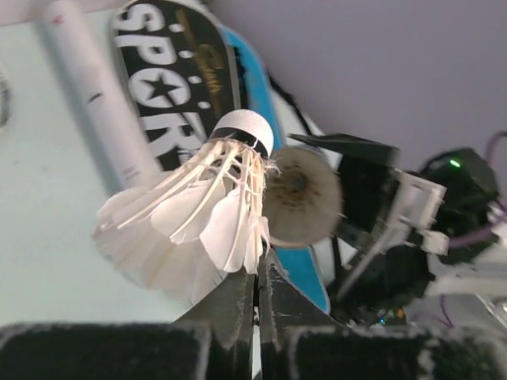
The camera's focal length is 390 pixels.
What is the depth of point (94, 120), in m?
0.592
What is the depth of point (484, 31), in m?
0.666
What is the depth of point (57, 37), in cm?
63.4
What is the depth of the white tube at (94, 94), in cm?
59.9
